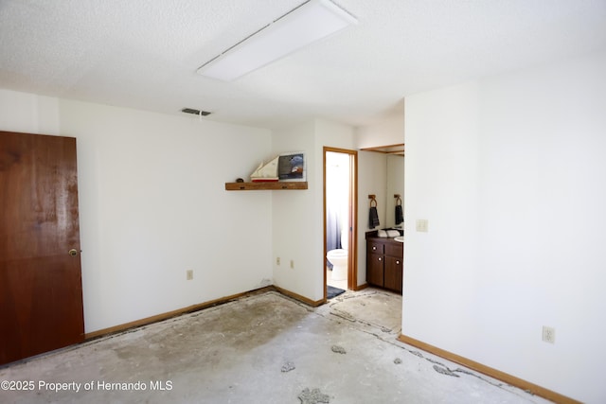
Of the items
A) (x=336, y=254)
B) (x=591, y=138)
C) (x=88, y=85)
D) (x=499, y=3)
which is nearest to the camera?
(x=499, y=3)

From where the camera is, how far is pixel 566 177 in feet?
6.48

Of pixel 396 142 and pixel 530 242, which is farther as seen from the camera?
pixel 396 142

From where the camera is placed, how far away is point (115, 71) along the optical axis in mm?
2105

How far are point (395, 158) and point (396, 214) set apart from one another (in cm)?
91

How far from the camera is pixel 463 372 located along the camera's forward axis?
2.32 m

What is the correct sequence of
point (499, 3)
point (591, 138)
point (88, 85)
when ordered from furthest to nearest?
point (88, 85) → point (591, 138) → point (499, 3)

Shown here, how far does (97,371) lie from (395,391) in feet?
7.66

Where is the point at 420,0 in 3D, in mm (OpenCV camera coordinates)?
(543, -929, 1346)

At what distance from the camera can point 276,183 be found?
3721mm

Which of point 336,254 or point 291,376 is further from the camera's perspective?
point 336,254

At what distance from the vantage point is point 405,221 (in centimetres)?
282

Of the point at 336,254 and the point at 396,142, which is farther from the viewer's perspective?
the point at 336,254

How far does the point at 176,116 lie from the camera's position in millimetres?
3396

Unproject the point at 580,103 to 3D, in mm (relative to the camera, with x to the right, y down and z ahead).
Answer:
(1827, -647, 1920)

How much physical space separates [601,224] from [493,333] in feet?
3.50

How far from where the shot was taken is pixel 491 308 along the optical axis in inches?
90.6

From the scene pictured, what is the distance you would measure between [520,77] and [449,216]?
3.79 feet

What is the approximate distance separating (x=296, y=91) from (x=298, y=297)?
2.62 meters

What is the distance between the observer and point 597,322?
1885 mm

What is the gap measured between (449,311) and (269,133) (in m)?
3.17

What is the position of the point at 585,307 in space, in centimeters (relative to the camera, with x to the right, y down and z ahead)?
(186, 70, 192)

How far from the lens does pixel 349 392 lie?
83.0 inches
